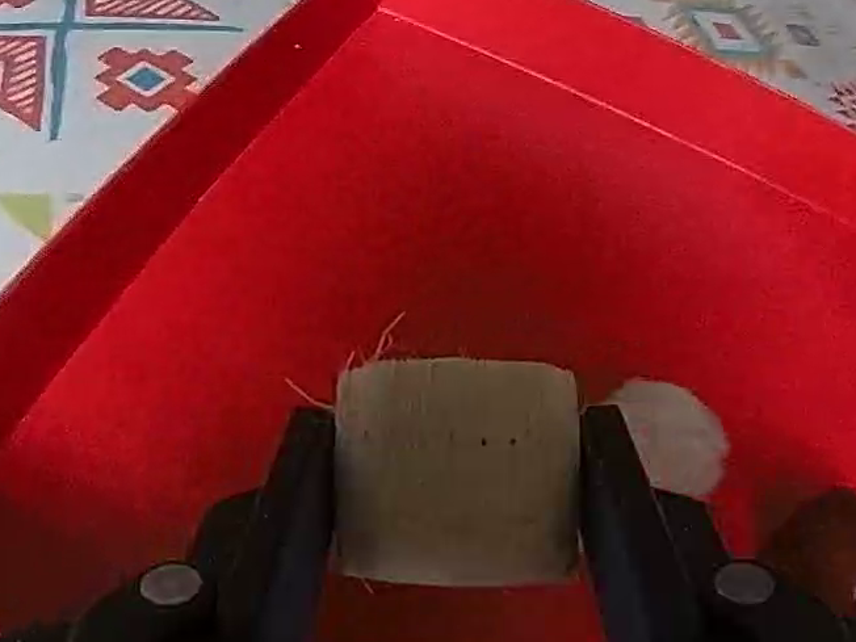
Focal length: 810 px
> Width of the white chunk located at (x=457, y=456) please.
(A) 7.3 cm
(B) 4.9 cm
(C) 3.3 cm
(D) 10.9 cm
C
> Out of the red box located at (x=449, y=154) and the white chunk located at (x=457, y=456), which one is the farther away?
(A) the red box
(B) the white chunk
A
